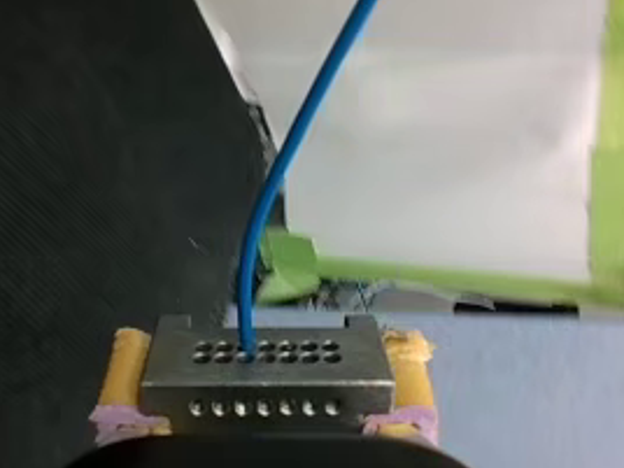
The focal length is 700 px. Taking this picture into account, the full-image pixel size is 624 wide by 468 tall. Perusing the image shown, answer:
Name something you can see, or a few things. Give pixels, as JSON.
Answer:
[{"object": "metal connector", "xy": [268, 392]}]

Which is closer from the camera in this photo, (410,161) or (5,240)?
(5,240)

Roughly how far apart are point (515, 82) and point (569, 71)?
0.111ft

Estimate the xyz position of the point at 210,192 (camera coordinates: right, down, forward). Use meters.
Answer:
(-0.080, -0.033, 0.548)

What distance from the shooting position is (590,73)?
46.2cm

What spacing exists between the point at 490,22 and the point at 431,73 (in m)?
0.055

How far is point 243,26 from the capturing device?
559 millimetres

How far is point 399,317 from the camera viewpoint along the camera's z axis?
2.093ft

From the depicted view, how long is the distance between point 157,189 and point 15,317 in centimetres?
14.9

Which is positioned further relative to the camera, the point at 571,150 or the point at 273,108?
the point at 273,108

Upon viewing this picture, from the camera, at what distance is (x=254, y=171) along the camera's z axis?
0.610 m

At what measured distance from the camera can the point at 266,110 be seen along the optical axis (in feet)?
2.001

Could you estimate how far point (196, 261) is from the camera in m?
0.514

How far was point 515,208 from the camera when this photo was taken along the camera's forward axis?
550 millimetres

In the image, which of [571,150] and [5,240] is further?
[571,150]

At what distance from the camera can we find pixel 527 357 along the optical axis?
2.026 feet

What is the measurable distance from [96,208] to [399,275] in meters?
0.309

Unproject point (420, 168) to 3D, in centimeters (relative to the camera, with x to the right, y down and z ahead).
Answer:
(8.5, -5.1, 56.3)
